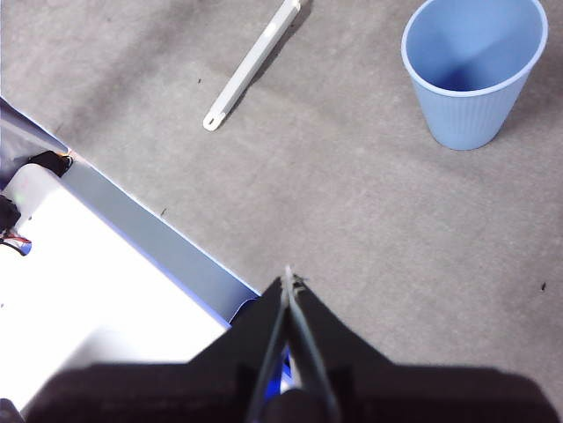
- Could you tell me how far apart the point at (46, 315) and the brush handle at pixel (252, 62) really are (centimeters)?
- The Euclidean distance from the point at (46, 315) to the brush handle at pixel (252, 62) measures 35.3 centimetres.
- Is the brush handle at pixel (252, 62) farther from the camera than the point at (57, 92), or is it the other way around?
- Of the brush handle at pixel (252, 62) and the point at (57, 92), the one with the larger depth is the point at (57, 92).
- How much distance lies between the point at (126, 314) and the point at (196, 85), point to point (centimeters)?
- Going straight from the point at (126, 314) to the point at (196, 85) covers 26.2 centimetres.
